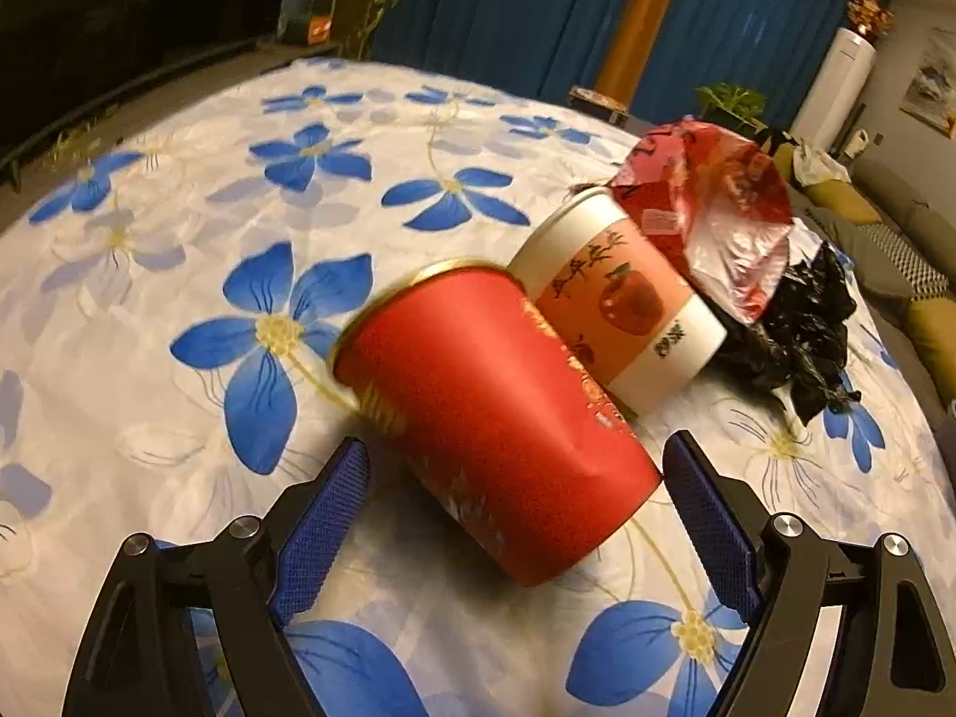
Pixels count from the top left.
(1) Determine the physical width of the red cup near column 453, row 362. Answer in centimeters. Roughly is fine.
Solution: 5
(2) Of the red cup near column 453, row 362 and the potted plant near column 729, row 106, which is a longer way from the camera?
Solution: potted plant
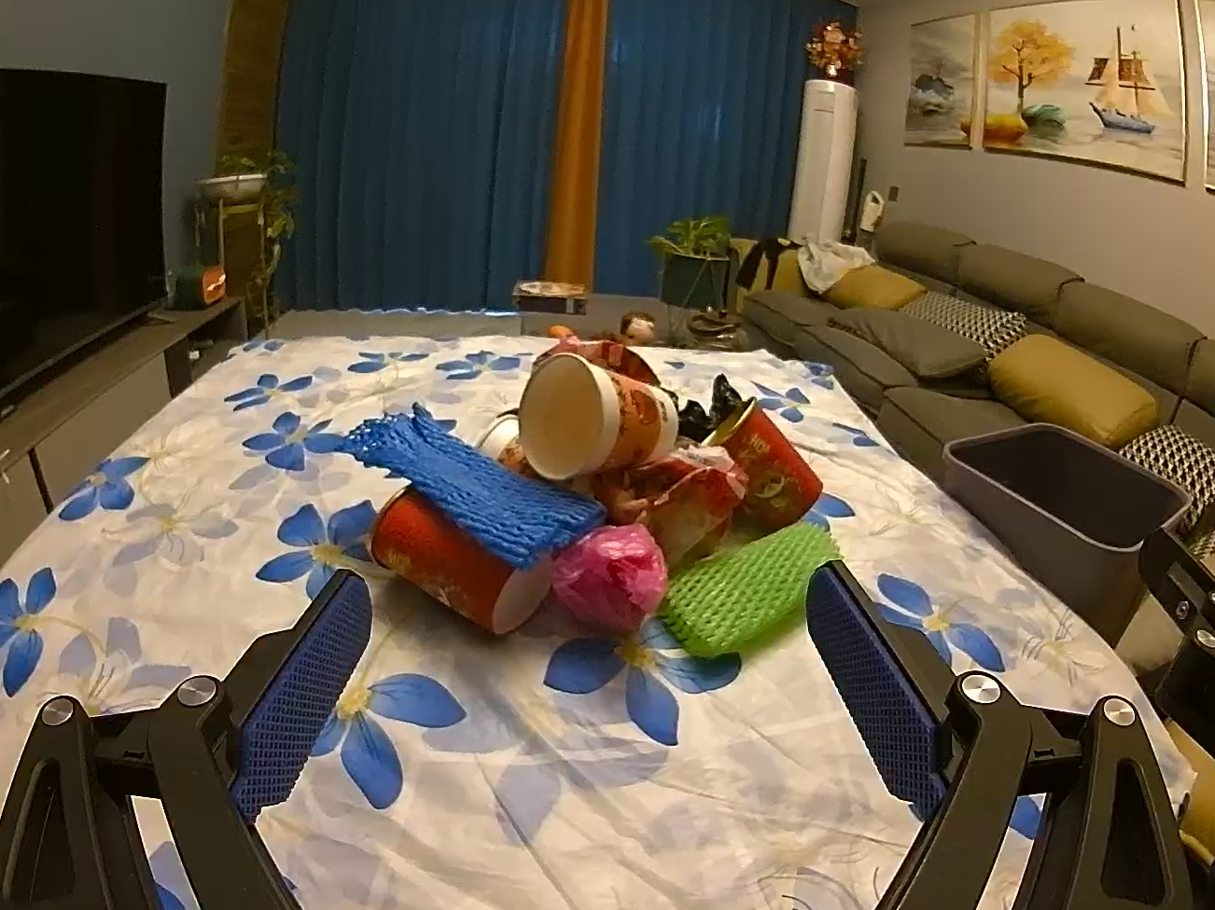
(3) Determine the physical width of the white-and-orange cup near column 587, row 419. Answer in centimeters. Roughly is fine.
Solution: 6
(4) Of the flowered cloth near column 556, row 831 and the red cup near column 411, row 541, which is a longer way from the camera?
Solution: red cup
